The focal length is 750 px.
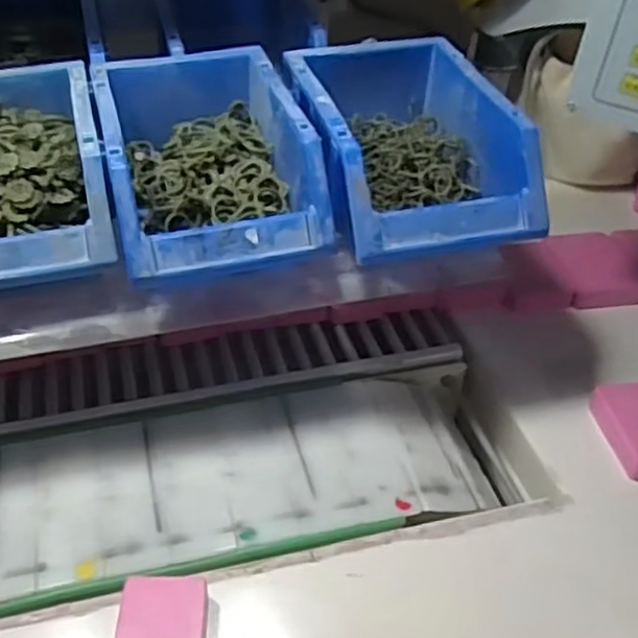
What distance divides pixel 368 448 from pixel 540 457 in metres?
0.114

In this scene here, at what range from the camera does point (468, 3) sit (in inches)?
26.06

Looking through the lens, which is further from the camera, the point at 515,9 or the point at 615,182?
the point at 615,182

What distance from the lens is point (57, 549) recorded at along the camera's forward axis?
426mm

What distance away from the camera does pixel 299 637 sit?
1.329 ft

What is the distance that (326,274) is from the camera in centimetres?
46.4

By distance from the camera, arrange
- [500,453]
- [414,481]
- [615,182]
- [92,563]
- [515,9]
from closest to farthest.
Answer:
[92,563] < [414,481] < [500,453] < [515,9] < [615,182]

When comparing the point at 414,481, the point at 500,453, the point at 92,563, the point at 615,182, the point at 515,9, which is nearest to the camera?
the point at 92,563

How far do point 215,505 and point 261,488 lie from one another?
0.030m

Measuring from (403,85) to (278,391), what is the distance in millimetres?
243

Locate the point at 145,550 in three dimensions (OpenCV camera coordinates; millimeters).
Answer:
(-100, 134, 429)

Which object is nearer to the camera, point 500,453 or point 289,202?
point 289,202

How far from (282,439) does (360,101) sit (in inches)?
9.91

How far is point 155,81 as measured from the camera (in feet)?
1.695

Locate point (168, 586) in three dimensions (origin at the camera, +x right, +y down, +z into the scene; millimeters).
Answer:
(-81, 143, 399)

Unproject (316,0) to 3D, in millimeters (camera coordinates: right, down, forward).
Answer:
(-3, -294, 689)

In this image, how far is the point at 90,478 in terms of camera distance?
463 millimetres

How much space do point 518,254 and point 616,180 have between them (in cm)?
18.5

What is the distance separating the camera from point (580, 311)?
61.0 cm

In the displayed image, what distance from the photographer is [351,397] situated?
1.719ft

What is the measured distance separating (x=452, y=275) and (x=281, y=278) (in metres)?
0.107

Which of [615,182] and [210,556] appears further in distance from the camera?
[615,182]

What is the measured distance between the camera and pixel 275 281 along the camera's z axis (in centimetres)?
46.2
